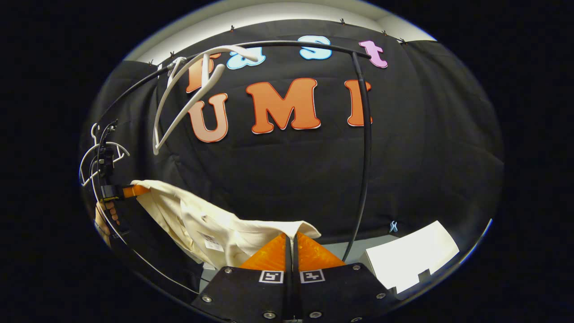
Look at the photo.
- more distant: pixel (355, 252) or pixel (303, 77): Pixel (355, 252).
- est. distance pixel (386, 132) to pixel (174, 181): 1460 millimetres.
- pixel (174, 181) distance from lens: 781 millimetres.
- distance between pixel (303, 77) and pixel (180, 128): 865 millimetres.
